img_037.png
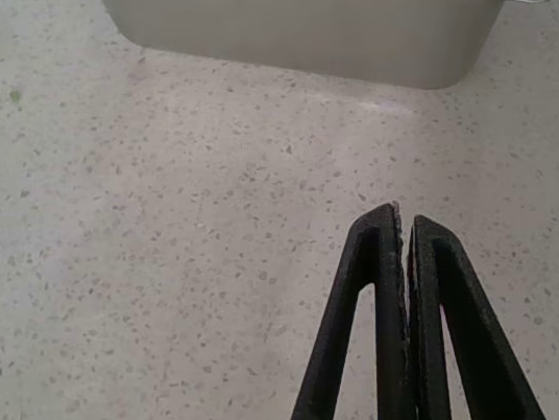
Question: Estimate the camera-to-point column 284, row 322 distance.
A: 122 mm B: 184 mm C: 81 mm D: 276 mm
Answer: D

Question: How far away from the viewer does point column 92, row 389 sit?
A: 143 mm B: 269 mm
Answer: B

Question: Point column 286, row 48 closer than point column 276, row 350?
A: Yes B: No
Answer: B

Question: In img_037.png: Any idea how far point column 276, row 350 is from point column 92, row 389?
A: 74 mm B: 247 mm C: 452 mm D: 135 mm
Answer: A

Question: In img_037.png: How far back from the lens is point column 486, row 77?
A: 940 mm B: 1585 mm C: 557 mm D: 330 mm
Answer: D

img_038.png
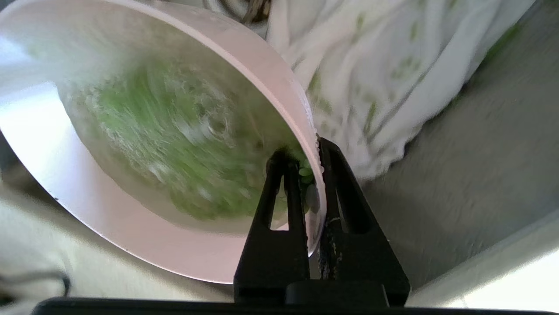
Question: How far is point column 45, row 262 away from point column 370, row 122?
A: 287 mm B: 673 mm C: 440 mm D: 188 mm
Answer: C

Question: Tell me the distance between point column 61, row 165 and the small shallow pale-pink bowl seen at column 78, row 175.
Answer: 11 mm

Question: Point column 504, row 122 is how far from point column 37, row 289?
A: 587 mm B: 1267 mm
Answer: A

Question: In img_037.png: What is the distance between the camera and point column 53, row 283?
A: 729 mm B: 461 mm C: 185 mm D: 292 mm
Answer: D

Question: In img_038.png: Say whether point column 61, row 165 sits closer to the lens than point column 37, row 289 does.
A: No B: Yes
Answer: B

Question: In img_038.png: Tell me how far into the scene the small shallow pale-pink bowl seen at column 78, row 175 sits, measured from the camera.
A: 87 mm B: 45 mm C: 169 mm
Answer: C

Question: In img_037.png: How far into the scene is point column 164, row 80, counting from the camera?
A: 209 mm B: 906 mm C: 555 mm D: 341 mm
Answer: D

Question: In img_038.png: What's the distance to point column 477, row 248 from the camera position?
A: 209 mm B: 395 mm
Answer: A

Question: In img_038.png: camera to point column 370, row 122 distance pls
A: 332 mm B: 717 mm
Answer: A

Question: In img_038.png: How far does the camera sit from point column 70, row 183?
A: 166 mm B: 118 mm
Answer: A

